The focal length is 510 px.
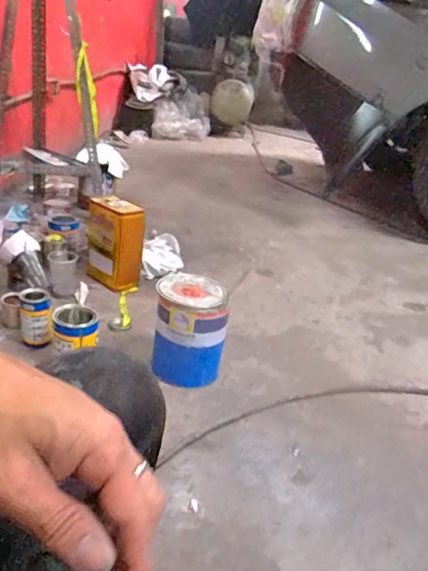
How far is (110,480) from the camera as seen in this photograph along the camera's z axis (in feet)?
0.735

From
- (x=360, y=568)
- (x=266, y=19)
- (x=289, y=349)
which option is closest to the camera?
(x=360, y=568)

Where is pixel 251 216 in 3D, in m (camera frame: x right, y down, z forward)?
(0.149, -0.288, 2.259)

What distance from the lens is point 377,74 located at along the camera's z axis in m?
1.961

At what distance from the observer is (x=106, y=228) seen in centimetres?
148.6

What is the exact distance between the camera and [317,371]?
123.9cm

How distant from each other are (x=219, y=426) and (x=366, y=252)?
1.170m

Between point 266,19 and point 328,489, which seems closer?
point 328,489

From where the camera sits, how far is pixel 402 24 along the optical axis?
1859 millimetres

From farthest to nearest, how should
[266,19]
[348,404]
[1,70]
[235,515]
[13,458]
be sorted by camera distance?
[266,19] > [1,70] > [348,404] > [235,515] > [13,458]

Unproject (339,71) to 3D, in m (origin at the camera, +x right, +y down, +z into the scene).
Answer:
(0.449, -0.779, 2.015)

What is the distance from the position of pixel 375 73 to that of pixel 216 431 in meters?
1.506

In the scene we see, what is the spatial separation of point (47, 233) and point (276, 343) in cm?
80.2

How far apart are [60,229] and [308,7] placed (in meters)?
1.236

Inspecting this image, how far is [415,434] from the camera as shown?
3.528 ft

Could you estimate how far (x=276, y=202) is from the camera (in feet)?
8.116

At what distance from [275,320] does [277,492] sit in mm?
672

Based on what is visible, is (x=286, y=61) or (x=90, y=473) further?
(x=286, y=61)

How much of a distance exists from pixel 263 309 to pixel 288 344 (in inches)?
9.02

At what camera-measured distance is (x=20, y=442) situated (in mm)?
215

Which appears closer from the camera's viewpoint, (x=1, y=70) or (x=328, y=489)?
(x=328, y=489)

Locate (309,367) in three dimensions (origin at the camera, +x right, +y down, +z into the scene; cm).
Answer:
(22.6, 20.4, 125.2)

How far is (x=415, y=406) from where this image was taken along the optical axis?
3.818ft
